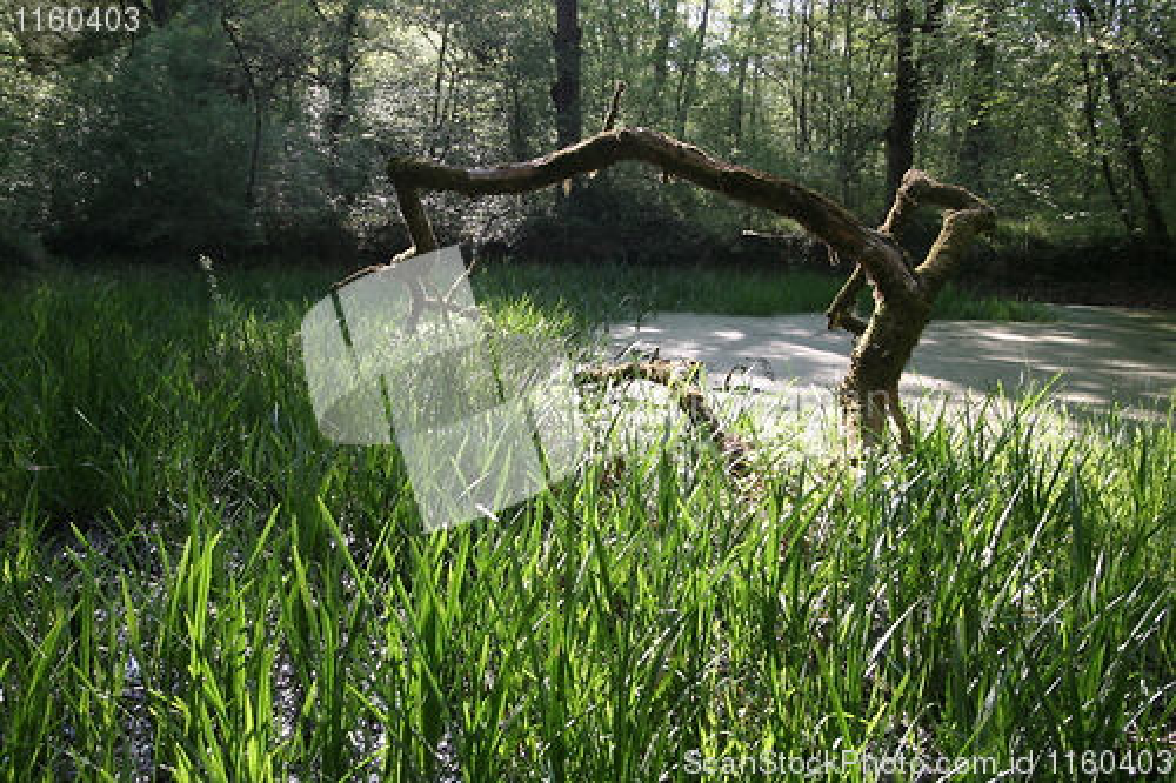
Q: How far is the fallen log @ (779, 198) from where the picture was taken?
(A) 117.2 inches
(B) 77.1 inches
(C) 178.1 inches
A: C
